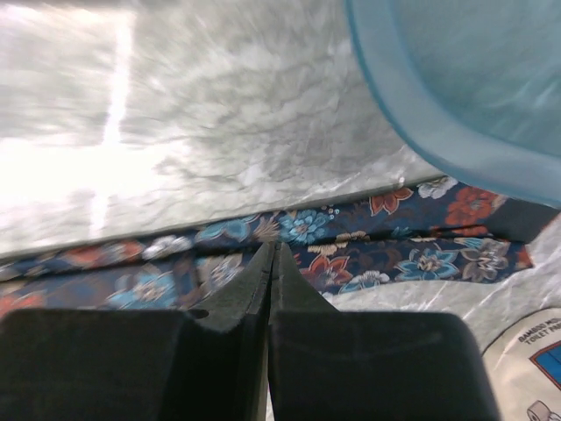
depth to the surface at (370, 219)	20.4 cm.
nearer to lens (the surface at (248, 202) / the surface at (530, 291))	The surface at (248, 202).
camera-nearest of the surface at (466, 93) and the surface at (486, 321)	The surface at (466, 93).
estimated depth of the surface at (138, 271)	18.5 cm.
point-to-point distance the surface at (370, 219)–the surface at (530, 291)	18.1 cm.
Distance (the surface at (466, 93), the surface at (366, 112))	5.7 cm.
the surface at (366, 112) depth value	17.7 cm.
